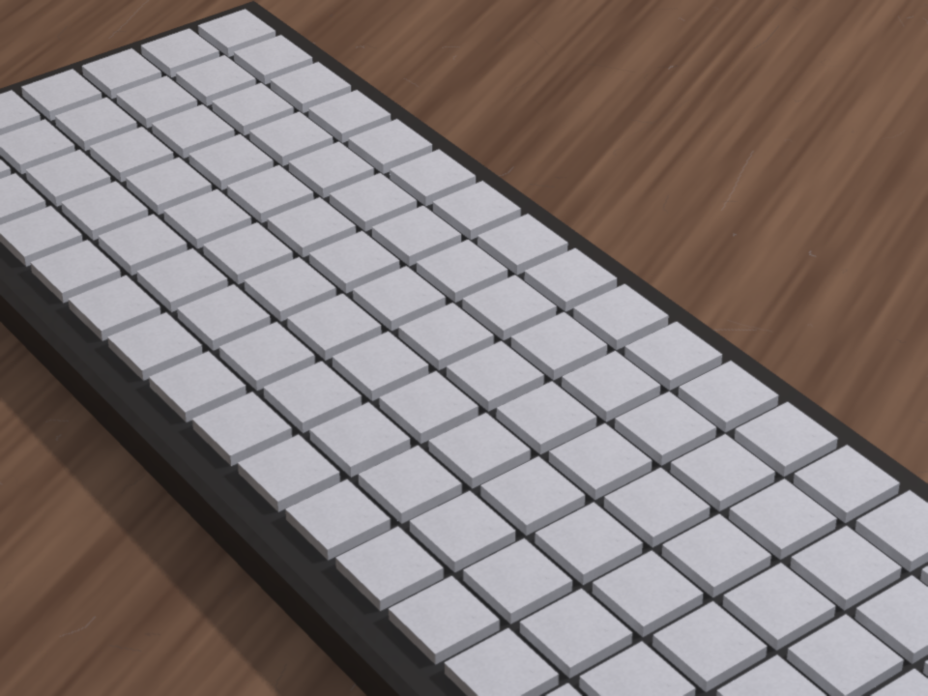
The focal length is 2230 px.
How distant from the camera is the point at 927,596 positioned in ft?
1.493

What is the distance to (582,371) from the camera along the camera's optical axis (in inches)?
20.24

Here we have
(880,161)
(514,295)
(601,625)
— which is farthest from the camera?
(880,161)

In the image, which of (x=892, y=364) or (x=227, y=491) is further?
(x=892, y=364)

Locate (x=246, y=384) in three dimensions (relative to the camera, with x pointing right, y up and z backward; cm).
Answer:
(-5.0, -0.8, -51.5)

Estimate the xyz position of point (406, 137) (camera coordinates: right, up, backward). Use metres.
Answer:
(-0.015, 0.056, -0.594)

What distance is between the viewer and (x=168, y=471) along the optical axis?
498 millimetres

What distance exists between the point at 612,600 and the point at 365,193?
15.9cm

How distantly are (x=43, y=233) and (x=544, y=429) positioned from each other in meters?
0.145

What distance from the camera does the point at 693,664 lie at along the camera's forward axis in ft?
1.443

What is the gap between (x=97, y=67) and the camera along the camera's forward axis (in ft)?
2.045

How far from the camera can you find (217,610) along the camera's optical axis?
476 millimetres

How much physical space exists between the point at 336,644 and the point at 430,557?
0.088 feet

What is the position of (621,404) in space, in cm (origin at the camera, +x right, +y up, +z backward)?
(3.6, -1.3, -50.5)

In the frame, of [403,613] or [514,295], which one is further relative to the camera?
[514,295]

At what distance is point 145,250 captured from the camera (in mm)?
552

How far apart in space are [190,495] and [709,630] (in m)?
0.121

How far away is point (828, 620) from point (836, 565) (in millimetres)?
14

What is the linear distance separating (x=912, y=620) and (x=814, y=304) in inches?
5.16

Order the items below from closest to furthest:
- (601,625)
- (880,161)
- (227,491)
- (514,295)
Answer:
1. (601,625)
2. (227,491)
3. (514,295)
4. (880,161)

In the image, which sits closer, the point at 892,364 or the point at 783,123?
the point at 892,364

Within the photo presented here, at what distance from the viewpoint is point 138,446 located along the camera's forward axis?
507 millimetres

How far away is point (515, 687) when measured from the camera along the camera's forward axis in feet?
1.427
